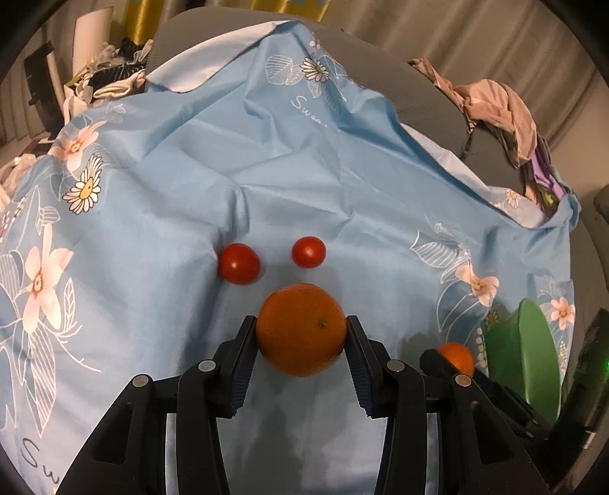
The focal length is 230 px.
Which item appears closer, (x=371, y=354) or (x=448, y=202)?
(x=371, y=354)

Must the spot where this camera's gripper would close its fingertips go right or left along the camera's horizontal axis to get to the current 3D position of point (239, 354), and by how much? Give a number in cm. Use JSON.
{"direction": "left", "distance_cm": 2.5}

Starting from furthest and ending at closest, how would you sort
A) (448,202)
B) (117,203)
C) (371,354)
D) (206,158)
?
(448,202), (206,158), (117,203), (371,354)

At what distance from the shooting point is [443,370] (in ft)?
0.400

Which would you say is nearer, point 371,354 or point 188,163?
point 371,354

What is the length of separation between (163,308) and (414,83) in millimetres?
567

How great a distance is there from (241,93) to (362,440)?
0.465 metres

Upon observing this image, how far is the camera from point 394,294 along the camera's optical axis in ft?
0.734

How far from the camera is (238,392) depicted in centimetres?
7.3

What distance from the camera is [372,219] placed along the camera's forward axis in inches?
8.80

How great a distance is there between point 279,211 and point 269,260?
4.5 centimetres

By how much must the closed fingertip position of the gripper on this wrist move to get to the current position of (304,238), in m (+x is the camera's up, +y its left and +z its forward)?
(0.054, -0.001, 0.066)

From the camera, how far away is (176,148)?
19.5cm

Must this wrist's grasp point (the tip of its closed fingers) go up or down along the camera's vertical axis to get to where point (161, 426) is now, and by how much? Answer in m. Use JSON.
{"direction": "down", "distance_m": 0.024}

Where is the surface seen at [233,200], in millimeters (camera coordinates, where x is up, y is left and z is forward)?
(49, 56, 180)

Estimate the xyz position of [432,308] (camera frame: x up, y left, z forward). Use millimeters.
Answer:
(-53, -145, 231)

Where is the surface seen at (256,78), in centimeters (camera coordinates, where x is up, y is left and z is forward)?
(29.6, 7.5, 29.0)

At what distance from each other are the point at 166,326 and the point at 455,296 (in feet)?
0.919

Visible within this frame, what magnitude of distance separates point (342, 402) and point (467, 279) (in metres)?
0.205

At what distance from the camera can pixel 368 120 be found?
36.3 cm

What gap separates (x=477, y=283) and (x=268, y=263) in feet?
0.907

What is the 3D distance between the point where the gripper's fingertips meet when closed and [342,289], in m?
0.084

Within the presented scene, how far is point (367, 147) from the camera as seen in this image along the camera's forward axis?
0.384 metres

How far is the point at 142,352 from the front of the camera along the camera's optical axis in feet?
0.400

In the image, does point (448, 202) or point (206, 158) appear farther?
point (448, 202)

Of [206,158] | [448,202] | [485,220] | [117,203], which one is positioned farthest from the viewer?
[485,220]

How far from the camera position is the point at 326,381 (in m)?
0.159
